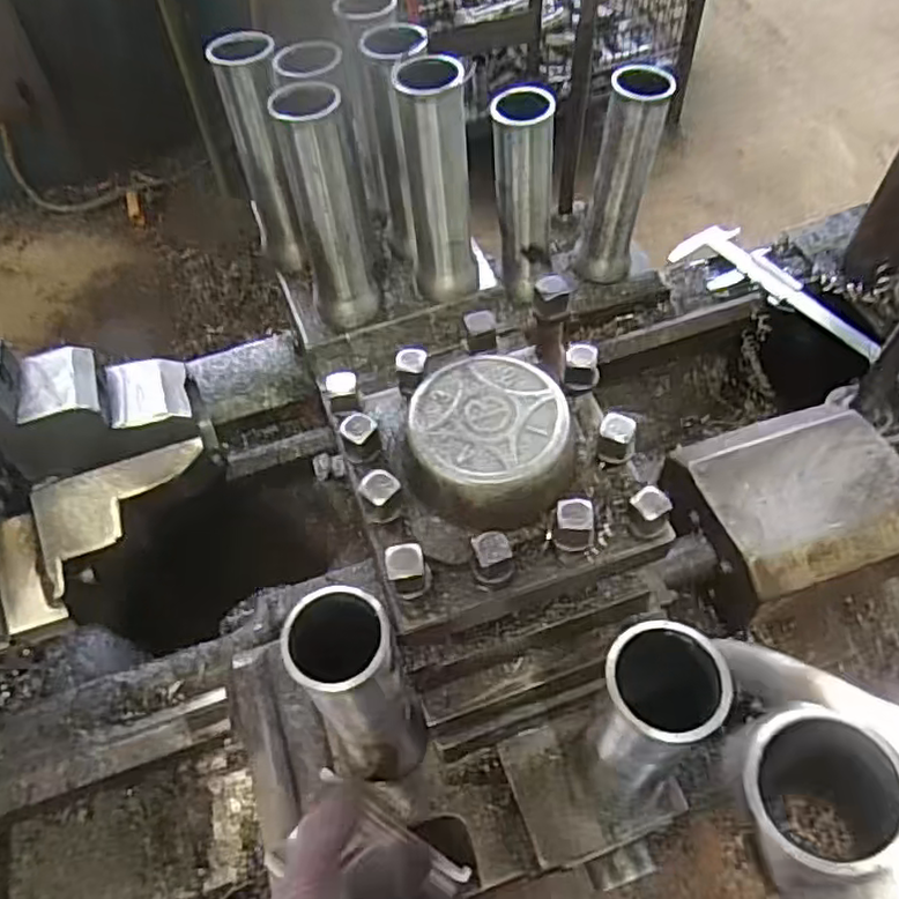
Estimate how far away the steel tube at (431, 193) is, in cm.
59.4
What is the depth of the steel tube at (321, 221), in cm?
58.0
